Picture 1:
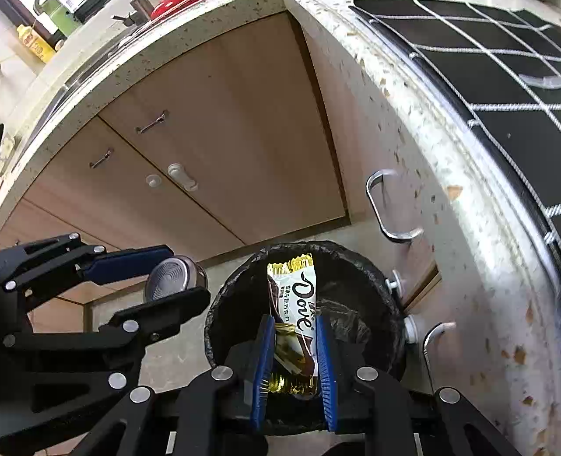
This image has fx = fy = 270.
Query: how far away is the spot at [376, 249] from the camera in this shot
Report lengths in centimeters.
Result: About 40.4 centimeters
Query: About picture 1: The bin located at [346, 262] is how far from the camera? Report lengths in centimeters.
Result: About 31.7 centimeters
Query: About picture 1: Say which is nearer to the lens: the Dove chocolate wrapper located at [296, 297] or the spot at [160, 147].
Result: The Dove chocolate wrapper located at [296, 297]
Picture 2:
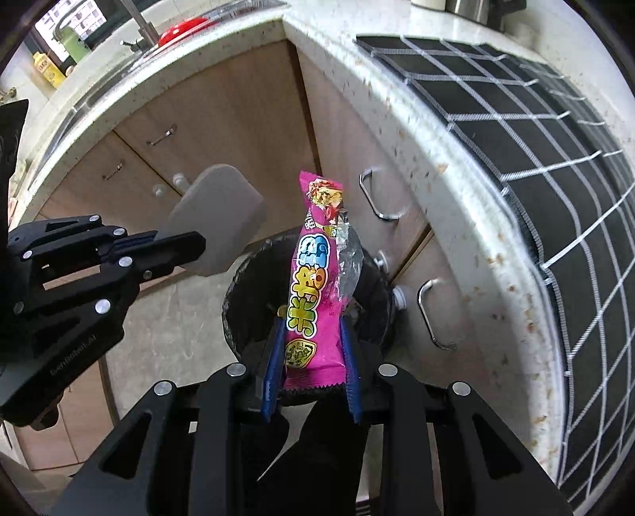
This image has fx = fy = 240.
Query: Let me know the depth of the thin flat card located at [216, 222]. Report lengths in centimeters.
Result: About 12.9 centimeters
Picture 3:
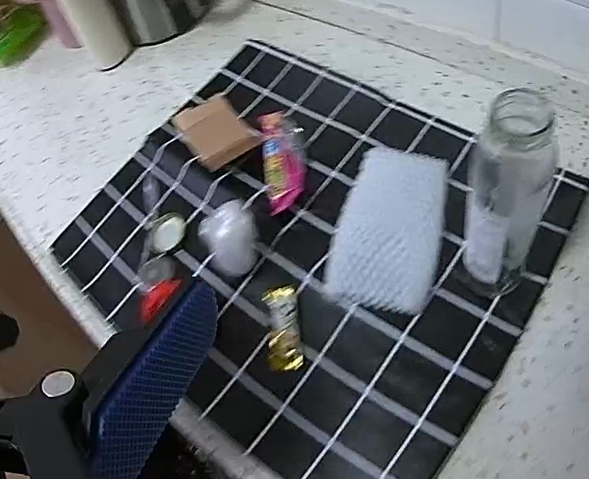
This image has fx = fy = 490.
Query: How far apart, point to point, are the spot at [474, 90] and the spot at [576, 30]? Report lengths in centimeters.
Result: About 13.7 centimeters
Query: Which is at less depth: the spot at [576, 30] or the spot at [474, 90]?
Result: The spot at [576, 30]
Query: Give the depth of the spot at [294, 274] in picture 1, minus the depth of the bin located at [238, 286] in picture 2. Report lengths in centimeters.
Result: -22.4 centimeters
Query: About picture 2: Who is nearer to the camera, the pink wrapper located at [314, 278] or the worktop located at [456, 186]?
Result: The worktop
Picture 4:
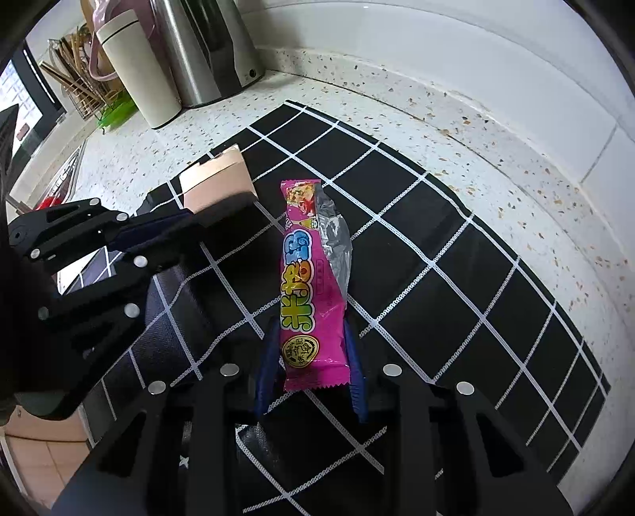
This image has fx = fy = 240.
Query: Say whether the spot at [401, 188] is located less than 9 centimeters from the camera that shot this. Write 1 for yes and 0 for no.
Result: 0
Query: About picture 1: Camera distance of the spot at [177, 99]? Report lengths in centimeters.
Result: About 38.5 centimeters
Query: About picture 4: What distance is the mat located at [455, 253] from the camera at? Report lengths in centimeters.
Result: About 13.9 centimeters
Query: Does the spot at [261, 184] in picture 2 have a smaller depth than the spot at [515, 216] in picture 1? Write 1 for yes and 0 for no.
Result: 0
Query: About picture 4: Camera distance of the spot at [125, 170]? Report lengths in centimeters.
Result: About 25.8 centimeters
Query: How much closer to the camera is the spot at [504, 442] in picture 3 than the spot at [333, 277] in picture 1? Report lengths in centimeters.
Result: 7.5 centimeters
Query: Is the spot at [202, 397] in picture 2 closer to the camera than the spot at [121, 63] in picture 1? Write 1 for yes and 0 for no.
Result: 1
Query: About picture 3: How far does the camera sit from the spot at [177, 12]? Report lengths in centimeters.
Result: About 64.4 centimeters
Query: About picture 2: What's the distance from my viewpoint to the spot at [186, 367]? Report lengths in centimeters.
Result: About 87.4 centimeters
